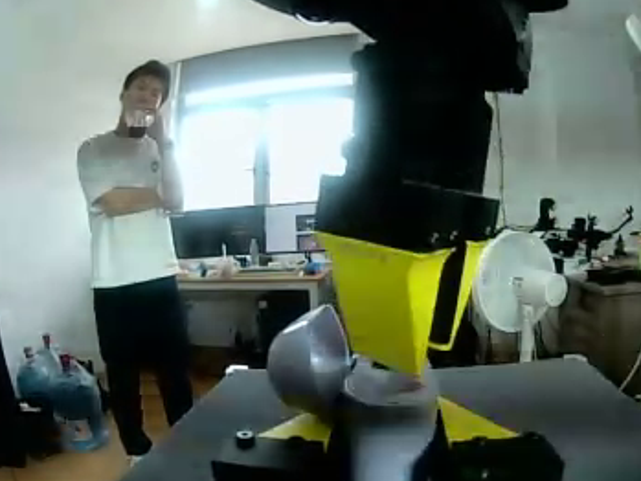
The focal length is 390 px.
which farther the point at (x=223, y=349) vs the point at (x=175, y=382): the point at (x=223, y=349)
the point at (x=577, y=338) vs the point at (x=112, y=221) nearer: the point at (x=112, y=221)
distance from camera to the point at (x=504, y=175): 8.5 feet
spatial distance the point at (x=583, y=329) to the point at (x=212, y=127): 10.2 feet
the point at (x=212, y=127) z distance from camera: 10.6 feet
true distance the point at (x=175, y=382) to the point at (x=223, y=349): 5.5 feet
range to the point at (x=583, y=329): 4.5 feet
